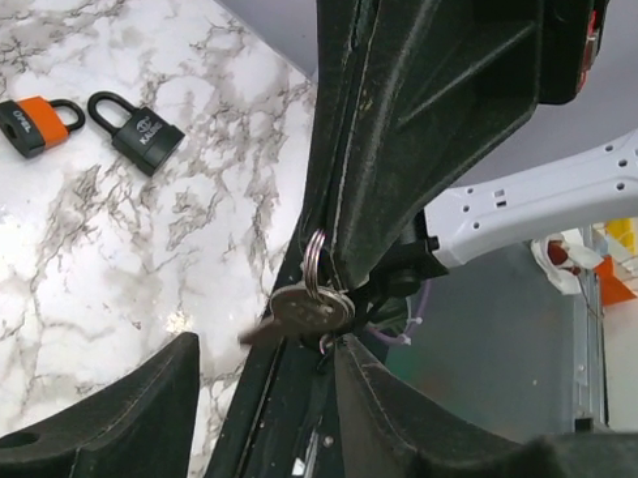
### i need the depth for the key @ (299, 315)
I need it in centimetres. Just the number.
12.1

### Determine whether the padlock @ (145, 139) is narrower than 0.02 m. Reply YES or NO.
NO

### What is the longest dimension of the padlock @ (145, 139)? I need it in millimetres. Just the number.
90

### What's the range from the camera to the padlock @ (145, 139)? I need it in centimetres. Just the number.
48.0

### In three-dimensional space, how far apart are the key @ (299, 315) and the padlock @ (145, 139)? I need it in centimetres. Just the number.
41.0

